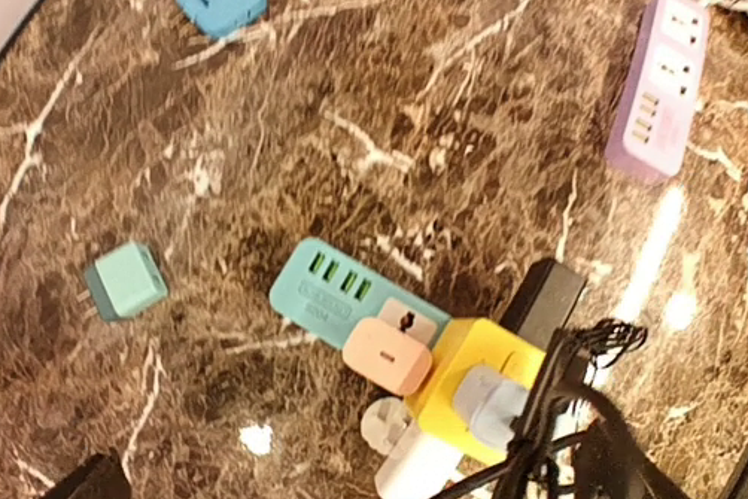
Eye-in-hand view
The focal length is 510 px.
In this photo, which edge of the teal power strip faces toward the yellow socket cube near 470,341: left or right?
right

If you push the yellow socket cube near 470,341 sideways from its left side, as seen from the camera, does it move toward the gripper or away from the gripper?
away from the gripper

